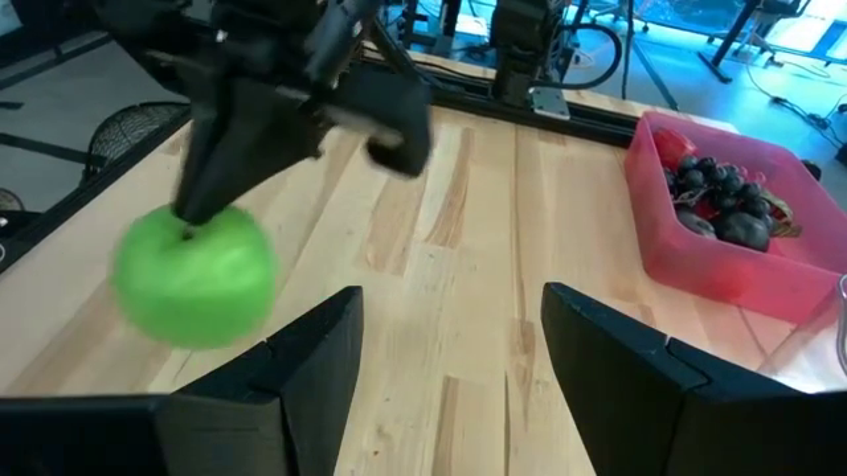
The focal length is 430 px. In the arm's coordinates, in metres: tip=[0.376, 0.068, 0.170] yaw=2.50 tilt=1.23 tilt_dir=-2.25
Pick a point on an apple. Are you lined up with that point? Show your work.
Apple: at (196, 279)
Going straight down, the gripper lands: below the picture
Gap right in the picture ≈ -0.108 m
Gap up in the picture ≈ 0.070 m
Picture right, in the arm's axes = (cos(yaw), sin(yaw)) = (cos(2.50), sin(2.50)) = (-0.801, 0.598)
Picture up, in the arm's axes = (-sin(yaw), cos(yaw)) = (-0.598, -0.801)
Move = gap right × picture right + gap up × picture up = -0.108 × (-0.801, 0.598) + 0.070 × (-0.598, -0.801) = (0.045, -0.121) m
New position = tip + move = (0.376, 0.068) + (0.045, -0.121) = (0.421, -0.053) m
Length of the move = √(0.045² + (-0.121)²) = 0.129 m
Lined up (within 0.02 m)? 0.129 ≥ 0.02, so no
